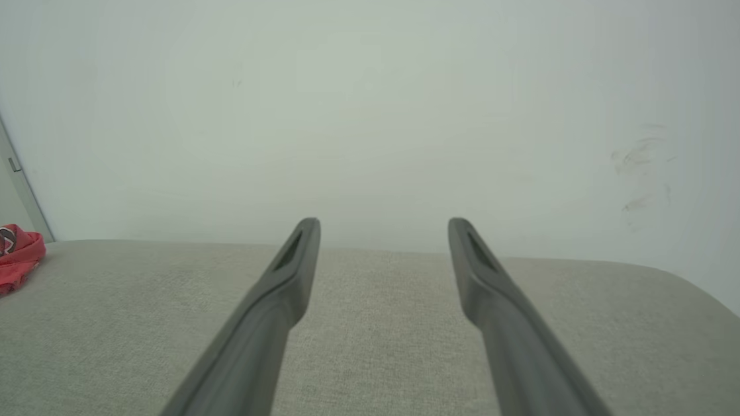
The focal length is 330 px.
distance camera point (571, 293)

About 36.8 centimetres

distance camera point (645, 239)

About 58.3 centimetres

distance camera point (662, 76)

About 49.3 centimetres

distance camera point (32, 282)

About 43.7 centimetres

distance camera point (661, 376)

About 25.5 centimetres

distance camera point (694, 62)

About 47.7 centimetres

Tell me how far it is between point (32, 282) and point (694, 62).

About 104.6 centimetres

